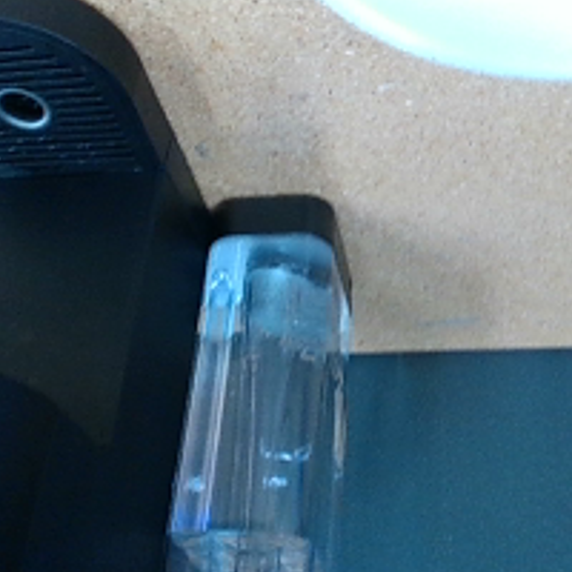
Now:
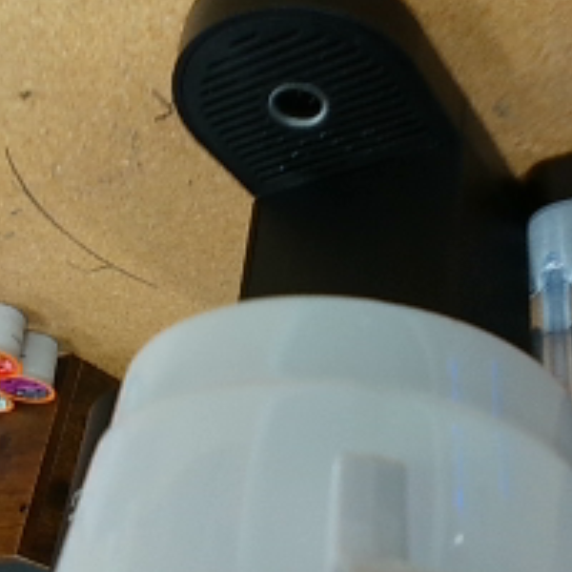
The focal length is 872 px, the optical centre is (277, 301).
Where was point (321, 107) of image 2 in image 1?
[43, 115]
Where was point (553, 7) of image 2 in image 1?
[251, 79]
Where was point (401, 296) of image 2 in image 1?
[90, 295]
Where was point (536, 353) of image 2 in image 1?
[195, 355]
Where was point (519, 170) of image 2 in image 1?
[210, 202]
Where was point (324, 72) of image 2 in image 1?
[50, 87]
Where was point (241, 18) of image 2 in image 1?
out of view
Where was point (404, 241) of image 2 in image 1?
[100, 248]
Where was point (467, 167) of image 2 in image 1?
[165, 194]
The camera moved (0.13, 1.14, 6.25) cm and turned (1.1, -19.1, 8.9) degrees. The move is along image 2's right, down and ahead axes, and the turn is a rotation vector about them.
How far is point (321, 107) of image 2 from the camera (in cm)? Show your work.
Same point in image 1: (43, 115)
Lens distortion: small
With the camera's turn undone = (43, 115) rotated by (-1.1, 19.1, -8.9) degrees = (315, 154)
Parallax in y = 154 − 107 = 47 px
Pixels from centre = 154 − 301 = -147 px
Depth = (focal length × move down − pixels from centre × move ahead) ÷ parallax = (872 × 1.14 − (-147) × 6.25) ÷ 47 = (994.08 − (-918.75)) ÷ 47 = 1912.83 ÷ 47 = 40.7 cm
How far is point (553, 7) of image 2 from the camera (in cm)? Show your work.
Same point in image 1: (251, 79)
Lens distortion: small
With the camera's turn undone = (251, 79) rotated by (-1.1, 19.1, -8.9) degrees = (513, 72)
Parallax in y = 72 − 7 = 65 px
Pixels from centre = 72 − 301 = -229 px
Depth = (focal length × move down − pixels from centre × move ahead) ÷ parallax = (872 × 1.14 − (-229) × 6.25) ÷ 65 = (994.08 − (-1431.25)) ÷ 65 = 2425.33 ÷ 65 = 37.3 cm
